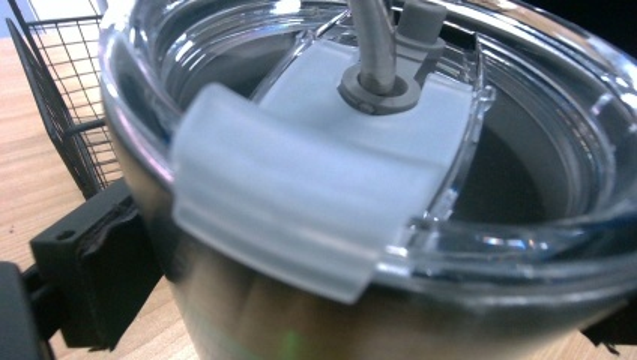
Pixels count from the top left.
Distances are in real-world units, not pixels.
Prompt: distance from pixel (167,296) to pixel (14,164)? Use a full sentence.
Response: The vector from pixel (167,296) to pixel (14,164) has a length of 6.5 inches.

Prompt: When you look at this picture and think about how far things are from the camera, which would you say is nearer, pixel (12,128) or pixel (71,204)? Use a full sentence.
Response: Weighing pixel (12,128) against pixel (71,204) for camera distance, the nearer is pixel (71,204).

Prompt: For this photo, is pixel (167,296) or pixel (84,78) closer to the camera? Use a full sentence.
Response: When pixel (167,296) and pixel (84,78) are compared by distance to the camera, the closer is pixel (167,296).

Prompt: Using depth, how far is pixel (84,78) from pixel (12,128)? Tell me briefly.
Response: Straight-line distance, pixel (84,78) to pixel (12,128): 3.3 inches.

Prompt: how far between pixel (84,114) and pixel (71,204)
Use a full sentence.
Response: The vector from pixel (84,114) to pixel (71,204) has a length of 4.2 inches.

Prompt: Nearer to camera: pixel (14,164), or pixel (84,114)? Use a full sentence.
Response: Looking at pixel (14,164) and pixel (84,114), the camera sits closer to pixel (14,164).

